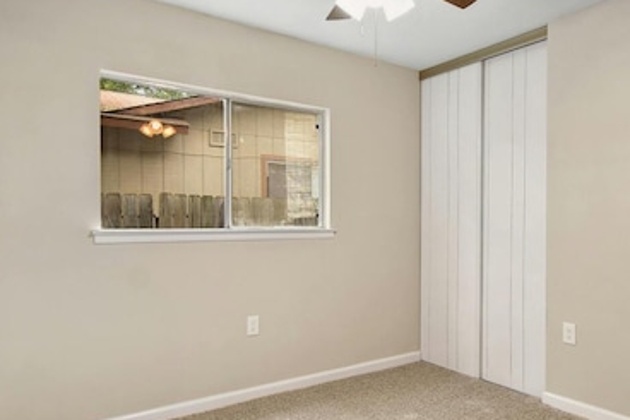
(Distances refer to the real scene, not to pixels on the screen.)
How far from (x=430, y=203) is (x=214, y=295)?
183 cm

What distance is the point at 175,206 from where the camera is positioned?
3.01m

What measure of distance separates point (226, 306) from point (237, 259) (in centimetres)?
29

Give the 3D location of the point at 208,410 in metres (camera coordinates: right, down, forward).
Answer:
(-0.62, 1.19, 2.99)

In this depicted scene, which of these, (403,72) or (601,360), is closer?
(601,360)

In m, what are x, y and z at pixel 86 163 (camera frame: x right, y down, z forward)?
(-1.17, -0.24, 2.66)

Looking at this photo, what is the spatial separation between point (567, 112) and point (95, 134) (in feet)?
8.71

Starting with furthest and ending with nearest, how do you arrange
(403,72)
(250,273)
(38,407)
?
(403,72), (250,273), (38,407)

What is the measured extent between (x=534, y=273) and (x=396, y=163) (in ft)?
4.37

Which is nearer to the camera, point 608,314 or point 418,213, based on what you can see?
point 608,314

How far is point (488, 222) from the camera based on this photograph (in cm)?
343

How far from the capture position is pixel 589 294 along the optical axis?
2706 mm

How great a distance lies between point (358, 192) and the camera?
11.9 feet

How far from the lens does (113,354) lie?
2736 mm

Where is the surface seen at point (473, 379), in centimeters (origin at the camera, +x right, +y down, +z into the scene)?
(114, 121, 344)

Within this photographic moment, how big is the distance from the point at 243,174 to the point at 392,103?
1349 millimetres

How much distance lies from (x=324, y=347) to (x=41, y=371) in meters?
1.69

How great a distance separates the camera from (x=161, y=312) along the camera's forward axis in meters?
2.87

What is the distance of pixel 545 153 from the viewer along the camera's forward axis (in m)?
3.02

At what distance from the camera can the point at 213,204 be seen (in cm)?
313

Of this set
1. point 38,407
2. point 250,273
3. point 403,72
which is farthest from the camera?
point 403,72

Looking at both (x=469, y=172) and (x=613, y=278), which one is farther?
(x=469, y=172)

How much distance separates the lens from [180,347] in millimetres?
2927
